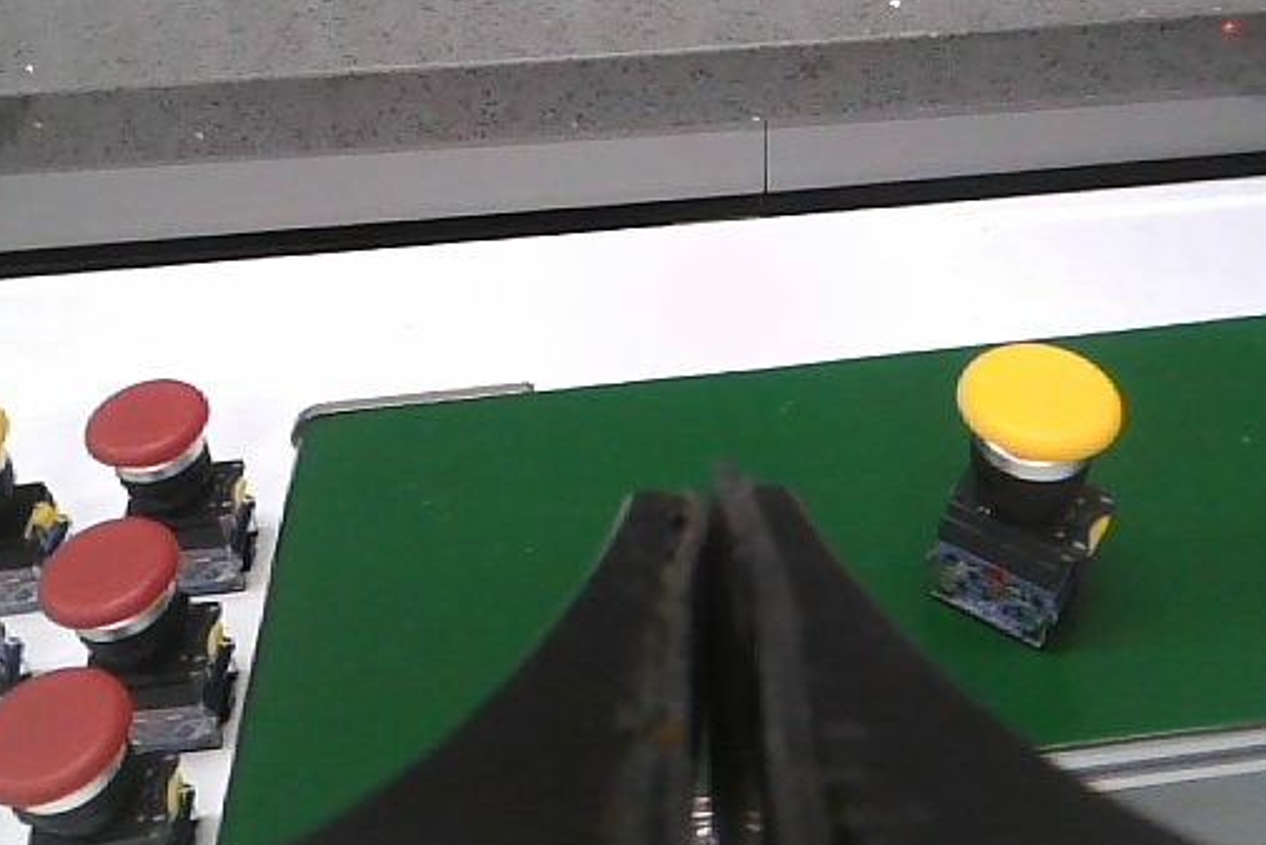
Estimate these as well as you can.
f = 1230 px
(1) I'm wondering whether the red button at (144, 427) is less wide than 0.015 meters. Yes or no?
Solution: no
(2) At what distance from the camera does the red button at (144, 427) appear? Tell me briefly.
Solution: Approximately 0.40 meters.
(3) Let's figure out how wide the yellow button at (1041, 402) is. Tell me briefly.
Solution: Approximately 0.04 meters.
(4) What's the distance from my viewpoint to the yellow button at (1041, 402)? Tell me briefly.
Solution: About 0.30 meters.
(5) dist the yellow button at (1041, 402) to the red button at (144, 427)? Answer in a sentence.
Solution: They're about 0.28 meters apart.
